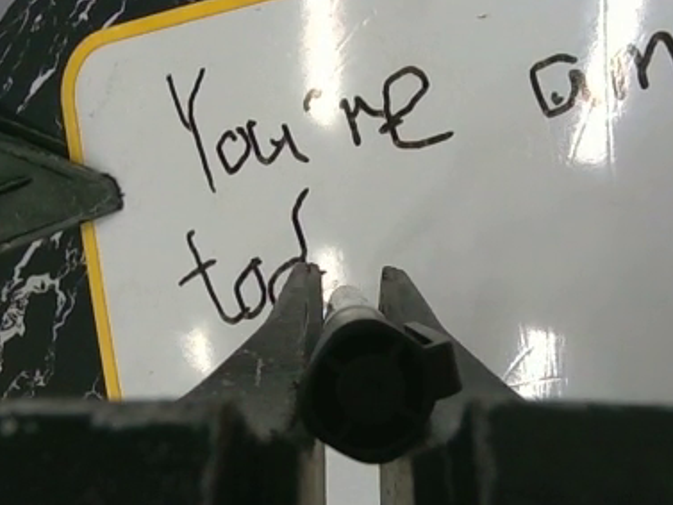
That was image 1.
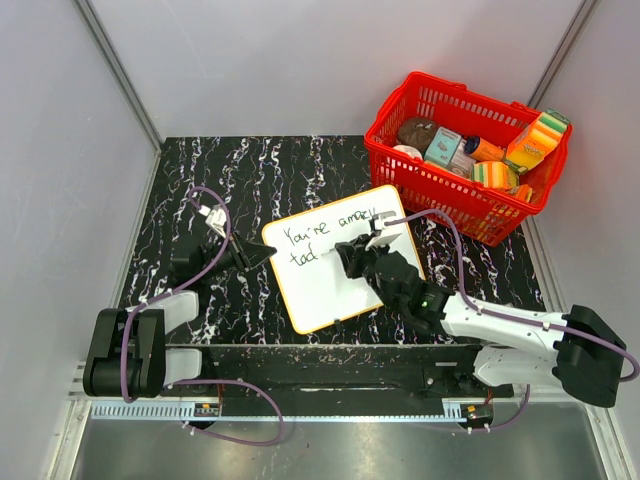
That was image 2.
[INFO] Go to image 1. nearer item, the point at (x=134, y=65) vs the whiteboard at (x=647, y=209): the whiteboard at (x=647, y=209)
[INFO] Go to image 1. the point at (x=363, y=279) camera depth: 240 millimetres
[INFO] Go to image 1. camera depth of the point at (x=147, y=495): 36 millimetres
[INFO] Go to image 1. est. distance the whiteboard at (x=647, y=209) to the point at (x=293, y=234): 117 millimetres
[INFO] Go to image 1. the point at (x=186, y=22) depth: 254 millimetres
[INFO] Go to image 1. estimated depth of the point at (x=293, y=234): 249 millimetres
